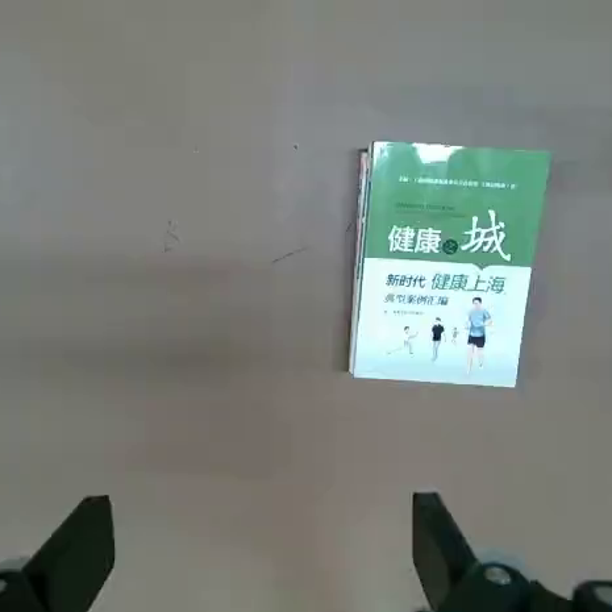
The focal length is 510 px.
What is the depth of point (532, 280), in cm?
56.0
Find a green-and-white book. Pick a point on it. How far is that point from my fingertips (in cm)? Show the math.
Where the fingertips would meet: pixel (267, 496), depth: about 15.6 cm
Green-and-white book: pixel (449, 265), depth: about 51.5 cm
Forward = object depth - fingertip depth = 51.5 - 15.6 = 35.9 cm
Right of the fingertips: about 16.5 cm
Down from the fingertips: about -10.8 cm
Total distance = sqrt(forward^2 + right^2 + down^2) = sqrt(35.9^2 + 16.5^2 + (-10.8)^2) = 41.0 cm
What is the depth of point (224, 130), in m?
0.527
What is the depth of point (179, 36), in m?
0.509
